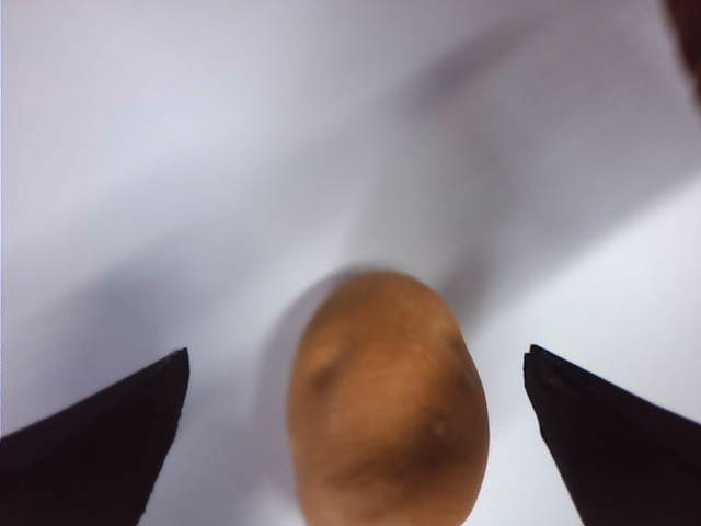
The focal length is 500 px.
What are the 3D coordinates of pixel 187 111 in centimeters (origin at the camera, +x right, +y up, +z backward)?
(-7.5, 6.7, -21.9)

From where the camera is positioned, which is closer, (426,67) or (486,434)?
(486,434)

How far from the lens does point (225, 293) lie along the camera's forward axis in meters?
0.197

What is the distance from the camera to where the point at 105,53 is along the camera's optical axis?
223 millimetres

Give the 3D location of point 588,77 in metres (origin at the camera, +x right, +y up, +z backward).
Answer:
(0.106, 0.086, -0.231)

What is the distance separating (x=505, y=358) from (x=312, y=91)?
5.67 inches

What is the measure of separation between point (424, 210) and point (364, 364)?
8.4 cm

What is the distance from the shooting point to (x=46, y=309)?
7.48 inches

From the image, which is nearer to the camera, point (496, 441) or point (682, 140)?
point (496, 441)

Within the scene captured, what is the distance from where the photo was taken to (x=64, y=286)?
0.192 metres

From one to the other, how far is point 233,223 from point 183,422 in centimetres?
12.6

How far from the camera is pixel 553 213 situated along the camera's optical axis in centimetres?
21.8

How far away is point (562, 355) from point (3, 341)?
0.217 meters

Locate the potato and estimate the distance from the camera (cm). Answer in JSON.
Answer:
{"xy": [386, 400], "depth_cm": 15.2}

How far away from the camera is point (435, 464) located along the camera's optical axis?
0.149 metres

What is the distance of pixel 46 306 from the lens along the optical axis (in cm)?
19.0

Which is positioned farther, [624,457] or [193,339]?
[193,339]

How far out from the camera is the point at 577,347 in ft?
0.681
